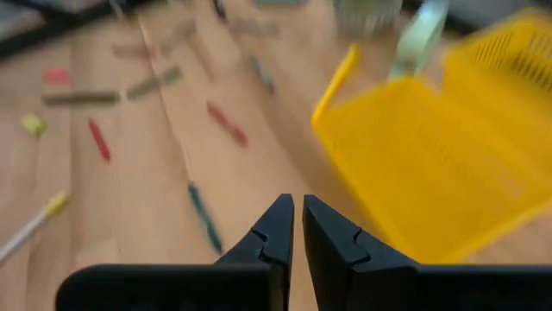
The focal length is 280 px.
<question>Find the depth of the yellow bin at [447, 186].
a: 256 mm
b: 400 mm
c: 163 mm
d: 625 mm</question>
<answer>a</answer>
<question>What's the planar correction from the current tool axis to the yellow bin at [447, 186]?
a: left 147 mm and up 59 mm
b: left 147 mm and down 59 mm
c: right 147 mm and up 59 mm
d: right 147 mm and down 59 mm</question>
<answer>d</answer>
